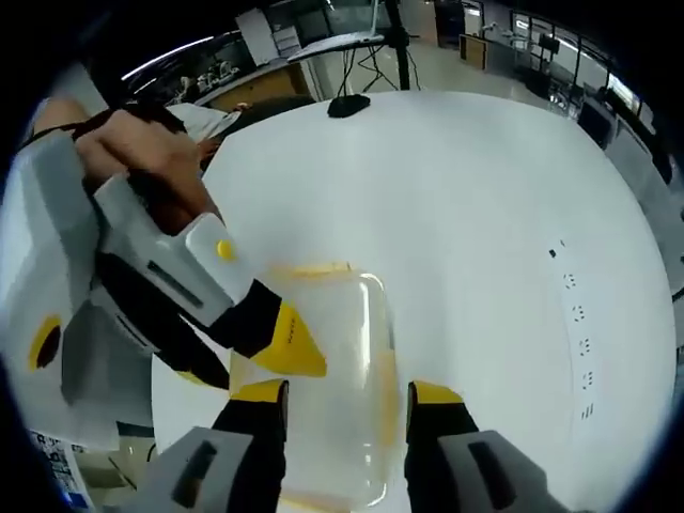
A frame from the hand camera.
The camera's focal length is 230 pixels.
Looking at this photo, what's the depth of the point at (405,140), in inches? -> 12.6 in
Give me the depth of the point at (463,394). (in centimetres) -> 16.4 cm
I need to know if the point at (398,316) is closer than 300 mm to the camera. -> yep
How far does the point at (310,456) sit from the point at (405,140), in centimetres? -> 45.0 cm
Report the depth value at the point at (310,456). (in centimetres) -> 16.3 cm
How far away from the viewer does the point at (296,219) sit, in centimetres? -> 28.6 cm
